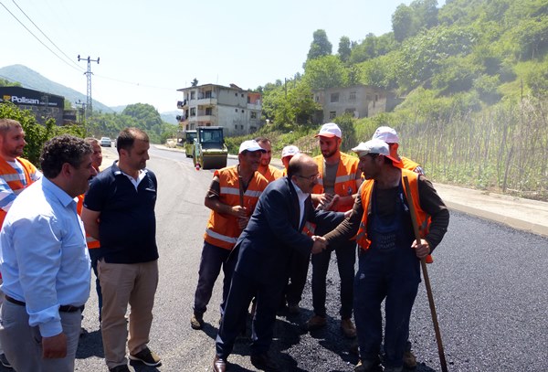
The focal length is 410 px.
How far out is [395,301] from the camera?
3.00 metres

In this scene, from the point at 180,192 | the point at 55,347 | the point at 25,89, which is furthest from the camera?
the point at 25,89

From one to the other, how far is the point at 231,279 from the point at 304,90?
173 ft

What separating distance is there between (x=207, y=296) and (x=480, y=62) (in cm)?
6152

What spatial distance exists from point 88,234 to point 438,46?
75.7m

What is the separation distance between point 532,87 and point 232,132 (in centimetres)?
3864

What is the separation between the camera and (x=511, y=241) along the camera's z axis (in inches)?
293

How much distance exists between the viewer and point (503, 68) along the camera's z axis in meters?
50.9

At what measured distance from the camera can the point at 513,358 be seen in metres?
3.38

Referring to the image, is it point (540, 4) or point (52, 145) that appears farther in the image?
point (540, 4)

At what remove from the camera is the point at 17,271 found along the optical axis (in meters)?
1.90

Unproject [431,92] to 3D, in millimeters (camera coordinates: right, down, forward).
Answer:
(20999, -12417, 55000)

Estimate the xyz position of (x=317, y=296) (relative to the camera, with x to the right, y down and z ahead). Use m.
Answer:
(0.41, 1.05, 3.92)

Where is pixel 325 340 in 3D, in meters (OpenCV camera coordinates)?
(0.46, 1.38, 3.69)

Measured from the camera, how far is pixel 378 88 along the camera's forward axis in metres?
54.6

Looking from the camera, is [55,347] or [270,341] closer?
[55,347]

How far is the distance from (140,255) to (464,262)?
16.1ft

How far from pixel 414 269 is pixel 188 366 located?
1881mm

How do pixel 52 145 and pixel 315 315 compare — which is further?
pixel 315 315

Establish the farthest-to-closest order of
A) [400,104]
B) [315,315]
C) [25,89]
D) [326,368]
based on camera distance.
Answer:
[400,104], [25,89], [315,315], [326,368]

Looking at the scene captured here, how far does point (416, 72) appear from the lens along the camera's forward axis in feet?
223

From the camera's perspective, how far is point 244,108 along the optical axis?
64125 millimetres

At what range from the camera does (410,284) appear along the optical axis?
298 centimetres
